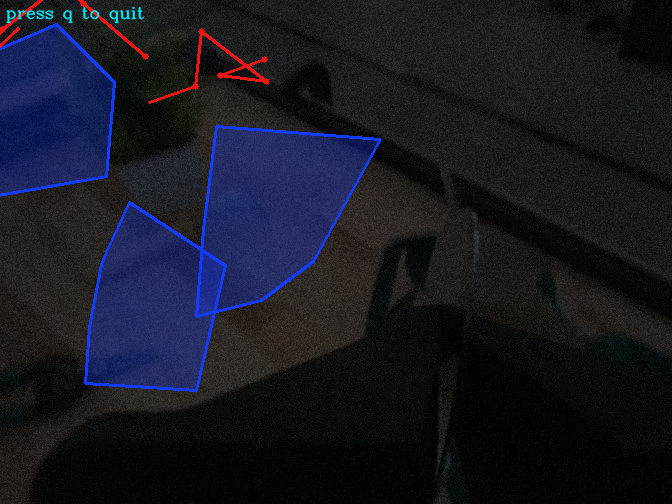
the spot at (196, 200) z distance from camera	0.50 m
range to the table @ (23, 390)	0.37 m
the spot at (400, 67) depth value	2.51 m
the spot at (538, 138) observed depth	2.01 m
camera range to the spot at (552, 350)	0.07 m
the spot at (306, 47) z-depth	2.71 m
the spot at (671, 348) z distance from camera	0.34 m
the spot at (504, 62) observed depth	2.49 m
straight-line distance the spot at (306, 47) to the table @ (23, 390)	2.62 m
